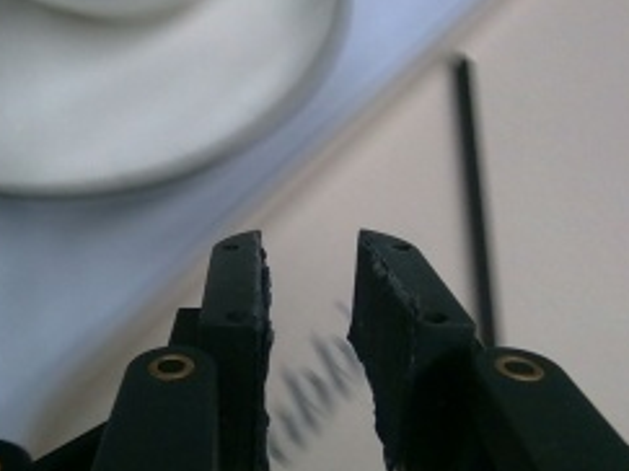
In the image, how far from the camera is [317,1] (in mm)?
203

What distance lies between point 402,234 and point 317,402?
0.209 ft

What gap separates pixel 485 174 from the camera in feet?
0.68

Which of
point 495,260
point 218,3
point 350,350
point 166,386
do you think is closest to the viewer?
point 166,386

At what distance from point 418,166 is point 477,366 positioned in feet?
0.46

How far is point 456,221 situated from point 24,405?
148 millimetres

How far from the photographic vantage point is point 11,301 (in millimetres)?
164

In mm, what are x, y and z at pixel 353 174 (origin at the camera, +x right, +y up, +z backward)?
(13, 21, -200)

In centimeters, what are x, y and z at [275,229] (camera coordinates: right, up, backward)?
(-1.3, 0.2, -18.6)

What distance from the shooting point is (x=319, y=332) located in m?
0.17

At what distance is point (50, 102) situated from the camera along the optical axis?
188mm

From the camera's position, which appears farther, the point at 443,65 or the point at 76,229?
the point at 443,65

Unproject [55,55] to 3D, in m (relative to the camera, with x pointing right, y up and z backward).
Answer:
(-0.094, 0.066, -0.197)

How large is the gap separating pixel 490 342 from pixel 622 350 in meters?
0.04

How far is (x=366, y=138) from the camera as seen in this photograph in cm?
20.7

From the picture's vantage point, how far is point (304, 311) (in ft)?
0.58

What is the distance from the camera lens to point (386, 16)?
240 mm

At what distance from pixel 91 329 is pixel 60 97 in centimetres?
8.4

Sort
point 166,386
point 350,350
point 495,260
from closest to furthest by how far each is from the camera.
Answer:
point 166,386, point 350,350, point 495,260

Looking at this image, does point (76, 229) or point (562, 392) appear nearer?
point (562, 392)

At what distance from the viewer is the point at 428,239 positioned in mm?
193

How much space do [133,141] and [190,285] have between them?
0.06 metres

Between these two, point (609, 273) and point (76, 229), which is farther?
point (609, 273)
